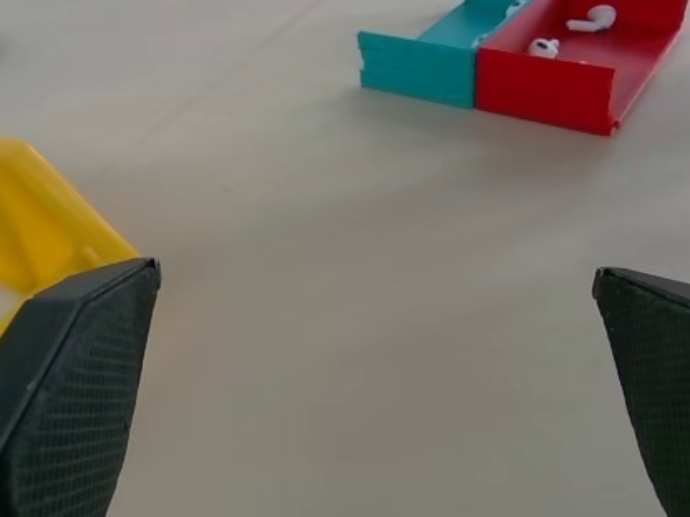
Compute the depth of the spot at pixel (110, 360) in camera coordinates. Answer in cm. 7.8 centimetres
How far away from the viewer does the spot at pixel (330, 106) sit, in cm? 41.0 centimetres
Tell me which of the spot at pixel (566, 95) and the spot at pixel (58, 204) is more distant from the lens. The spot at pixel (566, 95)
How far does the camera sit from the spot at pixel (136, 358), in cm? 8.9 centimetres
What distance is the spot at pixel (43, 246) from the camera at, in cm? 25.4 centimetres
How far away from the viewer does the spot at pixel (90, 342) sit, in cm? 7.3 centimetres
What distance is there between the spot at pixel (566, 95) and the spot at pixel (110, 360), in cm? 31.9 centimetres
